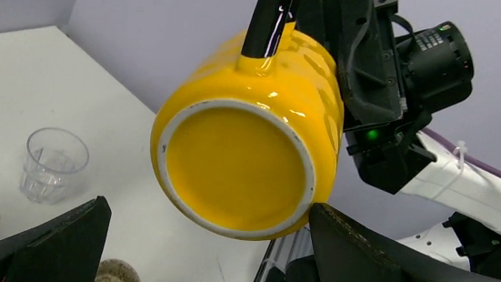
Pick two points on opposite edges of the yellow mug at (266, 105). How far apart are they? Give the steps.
Actual size ≈ 7.1 cm
Edge pixels: (206, 59), (336, 160)
Apparent size = √((336 - 206)² + (160 - 59)²) = 165 px
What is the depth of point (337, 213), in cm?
12.9
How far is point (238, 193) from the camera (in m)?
0.15
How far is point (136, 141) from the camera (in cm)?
73.7
